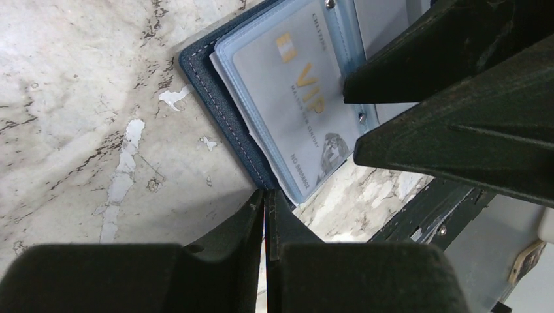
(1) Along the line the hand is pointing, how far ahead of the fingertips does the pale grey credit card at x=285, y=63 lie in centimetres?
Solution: 3.5 centimetres.
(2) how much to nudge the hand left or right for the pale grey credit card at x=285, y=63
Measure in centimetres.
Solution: Right: 1.0 centimetres.
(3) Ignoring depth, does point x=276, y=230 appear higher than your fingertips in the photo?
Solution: No.
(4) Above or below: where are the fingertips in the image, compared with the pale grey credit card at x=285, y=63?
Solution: Below.
